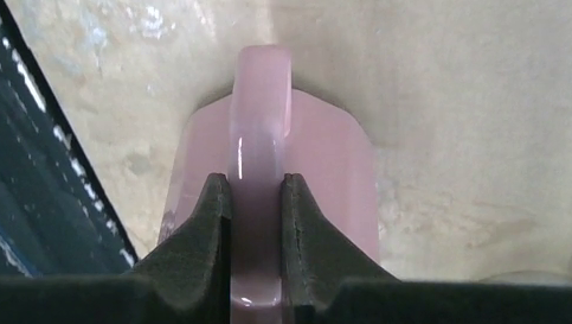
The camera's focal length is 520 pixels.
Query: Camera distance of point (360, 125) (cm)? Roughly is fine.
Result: 21 cm
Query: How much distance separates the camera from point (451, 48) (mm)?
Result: 189 mm
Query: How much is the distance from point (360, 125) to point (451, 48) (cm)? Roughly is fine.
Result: 5 cm
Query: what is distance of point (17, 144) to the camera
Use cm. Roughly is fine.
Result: 22 cm
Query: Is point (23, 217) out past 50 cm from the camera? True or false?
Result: false
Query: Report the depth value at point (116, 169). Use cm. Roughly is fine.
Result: 24 cm
